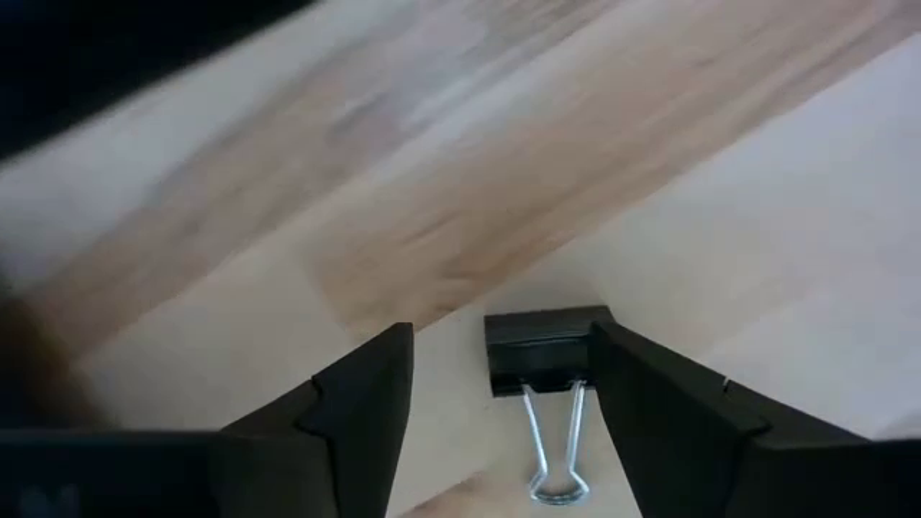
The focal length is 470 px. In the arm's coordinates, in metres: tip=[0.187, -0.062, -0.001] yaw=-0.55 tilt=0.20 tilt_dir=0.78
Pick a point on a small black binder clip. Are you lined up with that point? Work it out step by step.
Small black binder clip: pixel (547, 359)
Where the gripper would land: (506, 344)
Error right in the image ≈ 0.010 m
Error up in the image ≈ -0.003 m
Image right, in the arm's axes = (cos(yaw), sin(yaw)) = (cos(-0.55), sin(-0.55)) = (0.853, -0.523)
Image up, in the arm's axes = (-sin(yaw), cos(yaw)) = (0.523, 0.853)
Move = error right * image right + error up * image up = 0.010 * (0.853, -0.523) + (-0.003) * (0.523, 0.853) = (0.007, -0.008) m
Target = tip + move = (0.187, -0.062) + (0.007, -0.008) = (0.194, -0.070) m
Length of the move = sqrt(0.007^2 + (-0.008)^2) = 0.011 m
Lined up (within 0.02 m)? 0.011 < 0.02, so yes
